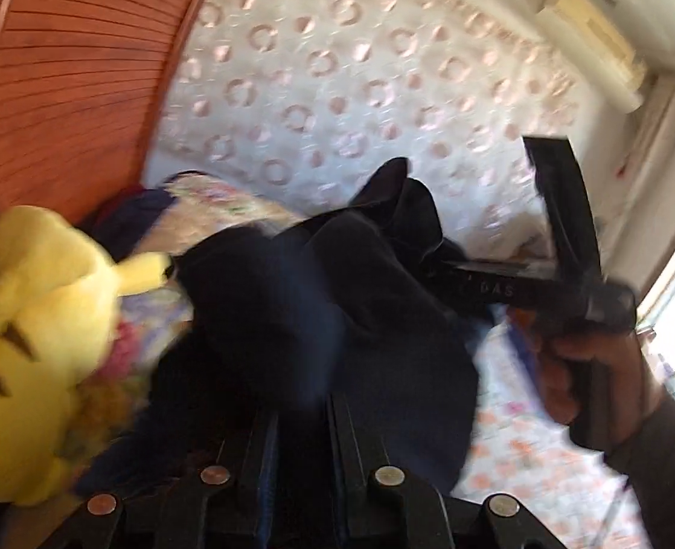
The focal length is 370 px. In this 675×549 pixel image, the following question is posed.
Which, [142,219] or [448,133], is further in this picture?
[448,133]

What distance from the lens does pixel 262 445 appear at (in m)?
0.082

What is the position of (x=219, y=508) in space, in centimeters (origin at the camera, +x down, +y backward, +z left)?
(4.8, -6.3, 2.4)

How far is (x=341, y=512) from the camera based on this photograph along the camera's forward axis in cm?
6.5

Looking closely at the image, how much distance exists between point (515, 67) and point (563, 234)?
2002 mm

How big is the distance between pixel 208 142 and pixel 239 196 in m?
0.781

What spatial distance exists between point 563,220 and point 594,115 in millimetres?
2350

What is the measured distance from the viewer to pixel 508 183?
76.19 inches

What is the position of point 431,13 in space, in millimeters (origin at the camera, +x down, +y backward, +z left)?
(-1325, -1503, -501)

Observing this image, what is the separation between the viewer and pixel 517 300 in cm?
21.0

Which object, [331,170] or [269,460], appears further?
[331,170]

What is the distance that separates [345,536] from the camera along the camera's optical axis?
0.060 metres

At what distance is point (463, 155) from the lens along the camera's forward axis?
1.879 m

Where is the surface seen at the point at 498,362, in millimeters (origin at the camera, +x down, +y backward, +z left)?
(281, -1149, -548)

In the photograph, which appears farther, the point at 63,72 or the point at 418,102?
the point at 418,102

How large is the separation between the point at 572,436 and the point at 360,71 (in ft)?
5.935

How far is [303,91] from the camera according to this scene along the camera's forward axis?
1.678m

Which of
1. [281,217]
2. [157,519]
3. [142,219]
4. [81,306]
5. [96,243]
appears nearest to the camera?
[157,519]

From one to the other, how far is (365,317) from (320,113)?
1777mm

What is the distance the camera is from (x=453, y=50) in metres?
1.603

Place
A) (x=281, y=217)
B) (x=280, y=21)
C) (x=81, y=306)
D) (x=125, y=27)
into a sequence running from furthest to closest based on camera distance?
(x=280, y=21) > (x=281, y=217) > (x=125, y=27) > (x=81, y=306)

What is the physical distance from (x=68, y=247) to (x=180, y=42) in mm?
750

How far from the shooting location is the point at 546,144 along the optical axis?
0.209 m
